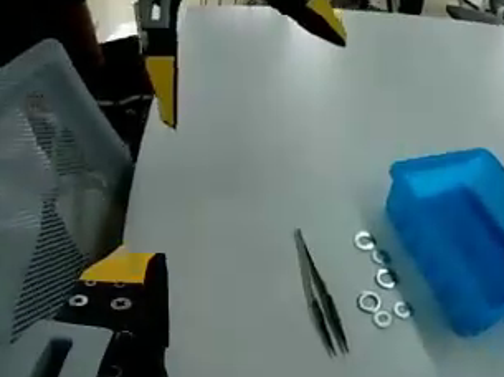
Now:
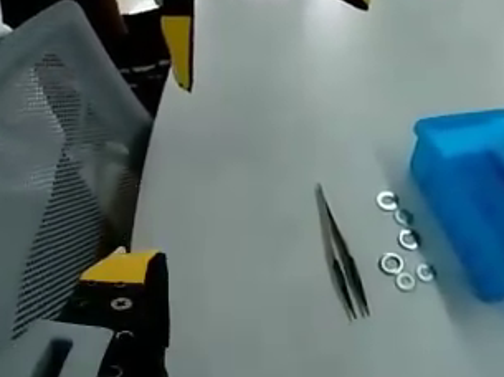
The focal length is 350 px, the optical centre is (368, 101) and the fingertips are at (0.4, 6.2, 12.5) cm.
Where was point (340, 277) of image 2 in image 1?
[319, 316]
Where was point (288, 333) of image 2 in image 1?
[271, 369]
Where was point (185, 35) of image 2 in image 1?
[169, 75]
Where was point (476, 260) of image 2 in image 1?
[452, 297]
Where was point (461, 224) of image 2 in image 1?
[437, 262]
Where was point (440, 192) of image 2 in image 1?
[416, 232]
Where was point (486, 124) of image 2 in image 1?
[461, 163]
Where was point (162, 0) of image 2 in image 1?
[147, 41]
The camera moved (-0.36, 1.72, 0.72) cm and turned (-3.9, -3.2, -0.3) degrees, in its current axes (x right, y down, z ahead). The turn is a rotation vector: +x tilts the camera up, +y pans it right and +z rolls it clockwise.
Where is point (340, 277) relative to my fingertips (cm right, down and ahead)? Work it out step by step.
In image 1: (319, 316)
Lens distortion: too large to triangulate
Depth by eye: about 22.9 cm
Right of the camera: about -2.0 cm
Down from the camera: about 12.7 cm
Offset = (right, down, depth) - fingertips = (-2.0, 12.7, 22.9) - (0.4, 6.2, 12.5) = (-2.4, 6.5, 10.4) cm
Between the fingers? no
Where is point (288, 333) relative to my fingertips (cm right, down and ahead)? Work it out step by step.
In image 1: (271, 369)
Lens distortion: too large to triangulate
Depth by eye: about 18.8 cm
Right of the camera: about -5.2 cm
Down from the camera: about 15.1 cm
Offset = (right, down, depth) - fingertips = (-5.2, 15.1, 18.8) - (0.4, 6.2, 12.5) = (-5.6, 8.9, 6.3) cm
Between the fingers? no
